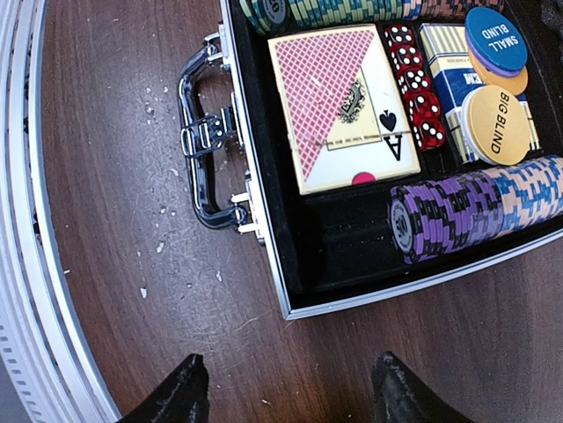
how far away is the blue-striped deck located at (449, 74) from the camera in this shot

14.4 centimeters.

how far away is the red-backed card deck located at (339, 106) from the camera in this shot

14.5 centimeters.

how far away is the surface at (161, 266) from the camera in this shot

17.1 centimeters.

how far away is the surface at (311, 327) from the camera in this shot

16.8 centimeters.

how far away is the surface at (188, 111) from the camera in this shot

16.6 centimeters.

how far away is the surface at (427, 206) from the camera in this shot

12.5 centimeters.

